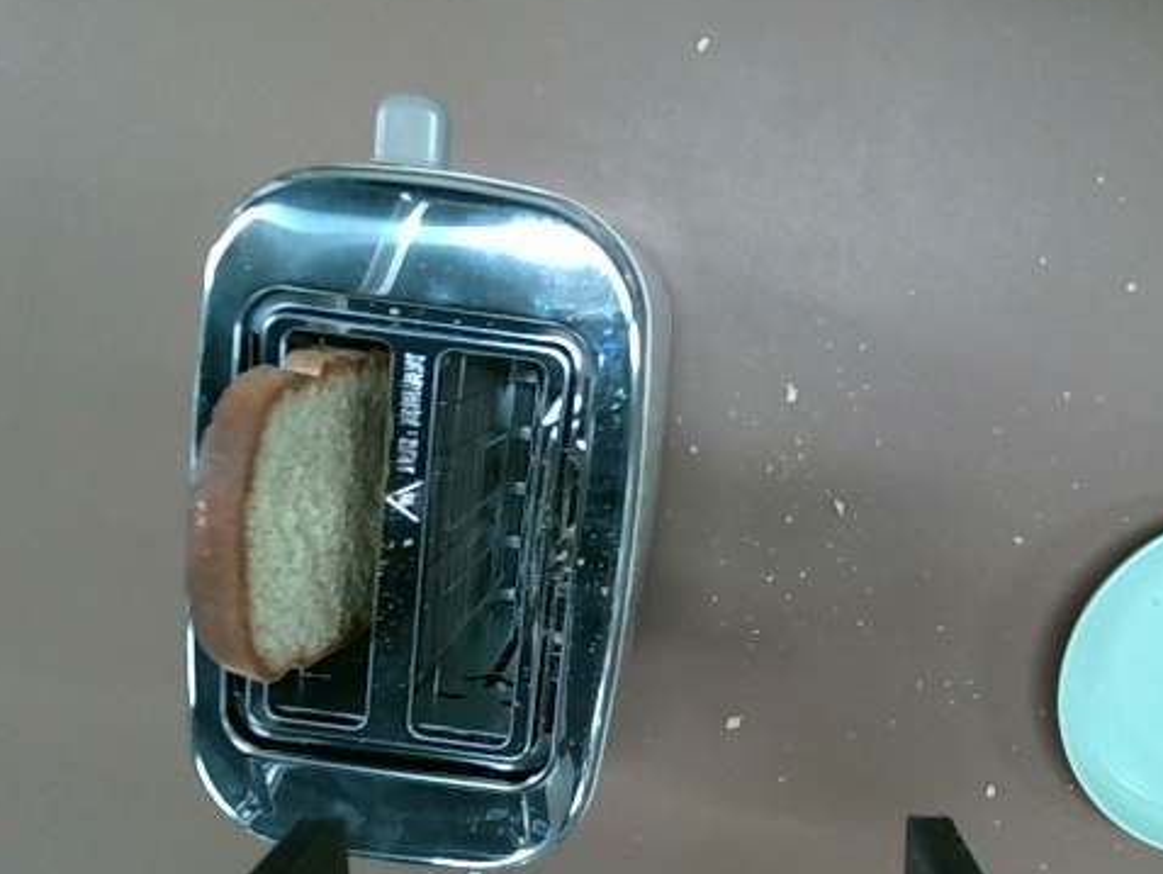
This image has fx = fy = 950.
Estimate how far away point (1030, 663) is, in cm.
51.7
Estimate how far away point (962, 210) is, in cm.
47.4
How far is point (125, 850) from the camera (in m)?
0.547
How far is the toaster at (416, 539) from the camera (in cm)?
33.4
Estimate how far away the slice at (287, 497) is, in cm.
30.3
